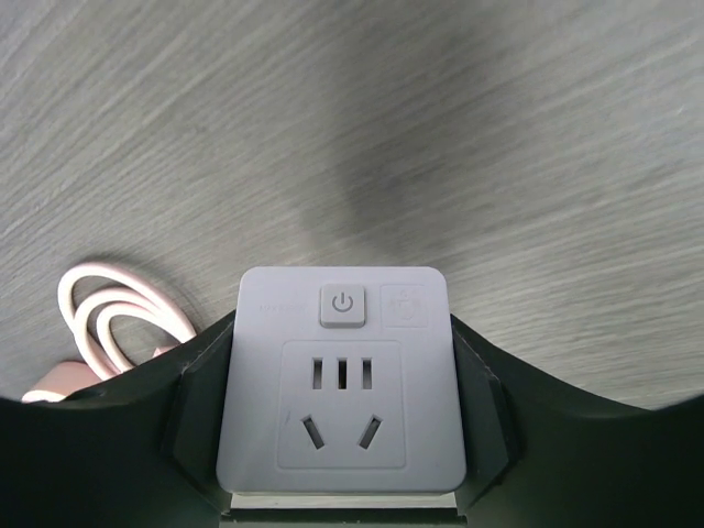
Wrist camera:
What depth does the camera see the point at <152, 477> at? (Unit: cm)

The point at <152, 477> sits about 7.2cm away.

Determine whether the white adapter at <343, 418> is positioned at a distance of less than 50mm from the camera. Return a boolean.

False

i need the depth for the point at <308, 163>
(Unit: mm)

It's 175mm away.

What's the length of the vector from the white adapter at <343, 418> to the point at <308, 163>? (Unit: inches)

Approximately 4.2in.

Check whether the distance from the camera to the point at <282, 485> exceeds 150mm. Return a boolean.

False

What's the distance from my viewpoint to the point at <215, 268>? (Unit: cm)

Looks like 22.3cm.

